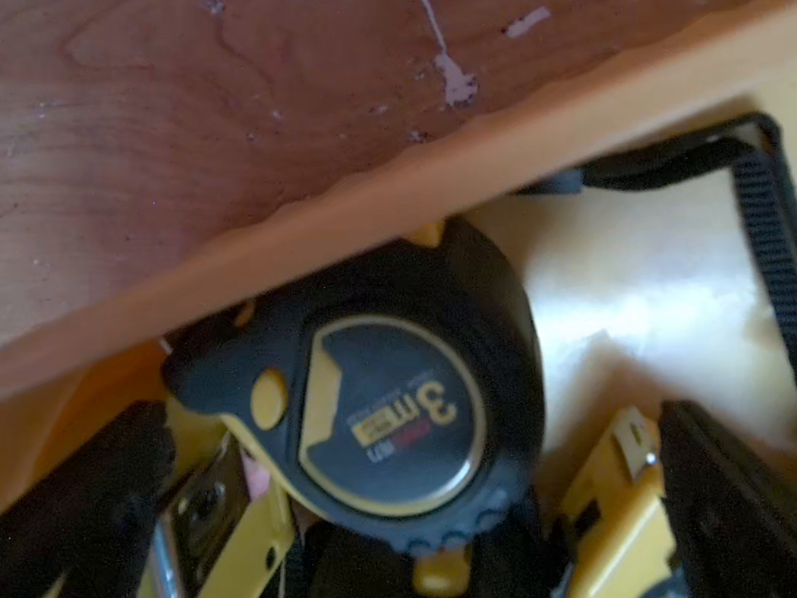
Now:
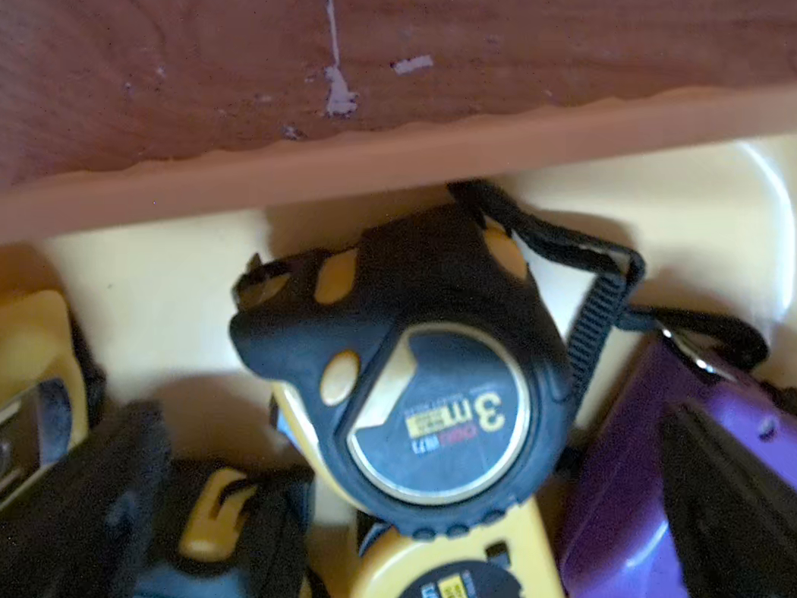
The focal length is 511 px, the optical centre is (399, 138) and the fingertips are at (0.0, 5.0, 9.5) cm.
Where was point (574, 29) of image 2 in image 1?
out of view
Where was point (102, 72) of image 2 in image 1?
[226, 131]
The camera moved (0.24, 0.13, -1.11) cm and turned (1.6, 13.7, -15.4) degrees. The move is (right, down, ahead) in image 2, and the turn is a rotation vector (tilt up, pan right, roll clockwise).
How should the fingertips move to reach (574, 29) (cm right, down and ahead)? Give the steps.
In image 1: out of view, so can't triangulate
Depth ≈ 12.8 cm
Right of the camera = (x − centre x) × depth ÷ focal length = (574 − 399) × 12.8 ÷ 511 = 4.4 cm
Down from the camera = (y − centre y) × depth ÷ focal length = (29 − 138) × 12.8 ÷ 511 = -2.7 cm
Offset = (right, down, depth) − fingertips = (4.4, -2.7, 12.8) − (0.0, 5.0, 9.5) = (4.4, -7.7, 3.3) cm
Between the fingers? no
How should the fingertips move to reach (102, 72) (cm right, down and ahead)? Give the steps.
In image 1: (226, 131)
Lens distortion: small
Corrected for the turn = (226, 131) rotated by (-1.6, -13.7, 15.4) degrees = (84, 76)
Shift in x = 84 − 102 = -18 px
Pixels from centre = 84 − 399 = -315 px
Depth = (focal length × move right − pixels from centre × move ahead) ÷ shift = (511 × 0.24 − (-315) × (-1.11)) ÷ (-18) = (122.64 − 349.65) ÷ (-18) = -227.01 ÷ (-18) = 12.6 cm
Right of the camera = (x − centre x) × depth ÷ focal length = (102 − 399) × 12.6 ÷ 511 = -7.3 cm
Down from the camera = (y − centre y) × depth ÷ focal length = (72 − 138) × 12.6 ÷ 511 = -1.6 cm
Offset = (right, down, depth) − fingertips = (-7.3, -1.6, 12.6) − (0.0, 5.0, 9.5) = (-7.3, -6.6, 3.1) cm
Between the fingers? no
